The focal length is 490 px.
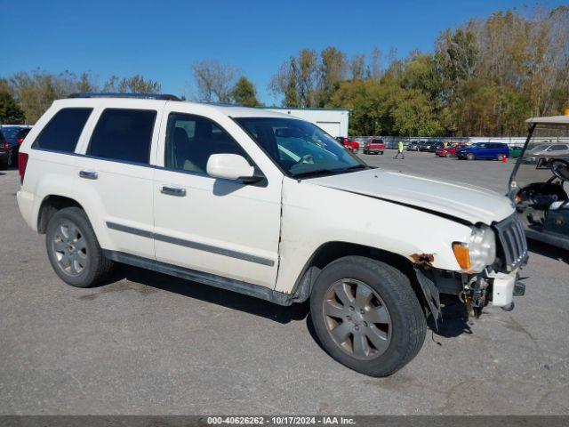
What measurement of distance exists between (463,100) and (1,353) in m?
64.5

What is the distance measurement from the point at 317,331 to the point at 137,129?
2448 mm

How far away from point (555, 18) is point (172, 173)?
68.6m

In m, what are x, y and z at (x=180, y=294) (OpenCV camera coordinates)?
(-1.05, 0.82, 5.00)

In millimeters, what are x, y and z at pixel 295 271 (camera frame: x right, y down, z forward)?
(82, 430, 3633)

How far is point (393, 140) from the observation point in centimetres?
6694

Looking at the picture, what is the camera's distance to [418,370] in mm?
3564

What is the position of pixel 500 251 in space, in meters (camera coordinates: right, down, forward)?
(1.48, 0.26, 3.37)

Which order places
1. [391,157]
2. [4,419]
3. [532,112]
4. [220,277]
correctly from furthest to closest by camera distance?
[532,112] > [391,157] > [220,277] > [4,419]

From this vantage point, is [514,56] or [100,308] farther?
[514,56]

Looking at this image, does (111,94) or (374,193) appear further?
(111,94)

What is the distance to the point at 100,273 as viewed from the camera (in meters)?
4.89

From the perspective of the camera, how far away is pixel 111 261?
16.1 feet

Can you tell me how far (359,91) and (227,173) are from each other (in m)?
75.5

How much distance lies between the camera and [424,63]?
66.8 meters

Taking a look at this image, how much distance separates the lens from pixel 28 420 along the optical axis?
2875 mm

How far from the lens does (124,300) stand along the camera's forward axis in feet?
15.7

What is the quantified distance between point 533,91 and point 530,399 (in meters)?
63.8

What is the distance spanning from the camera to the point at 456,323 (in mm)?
4379

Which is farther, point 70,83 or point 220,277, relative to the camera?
point 70,83

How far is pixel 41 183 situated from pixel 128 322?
1832mm

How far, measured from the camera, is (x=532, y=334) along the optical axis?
4211mm

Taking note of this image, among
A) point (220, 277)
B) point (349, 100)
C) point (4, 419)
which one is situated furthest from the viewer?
point (349, 100)
